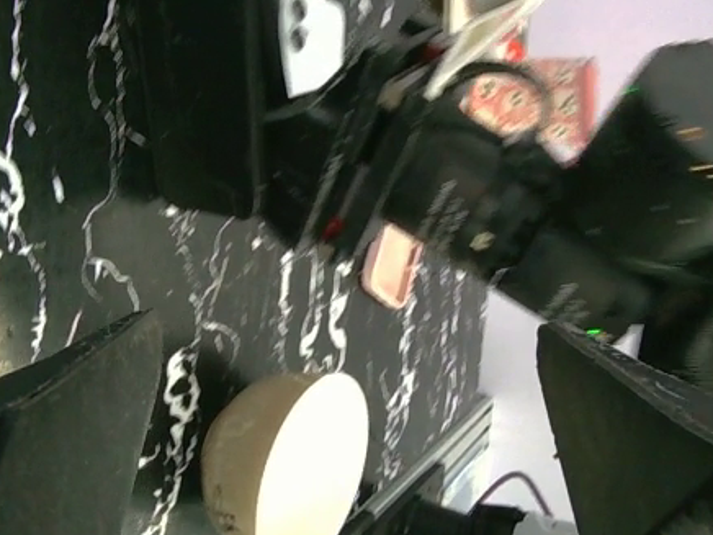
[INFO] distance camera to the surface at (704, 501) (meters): 0.08
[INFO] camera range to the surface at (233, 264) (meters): 0.38
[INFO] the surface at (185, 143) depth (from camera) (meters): 0.29
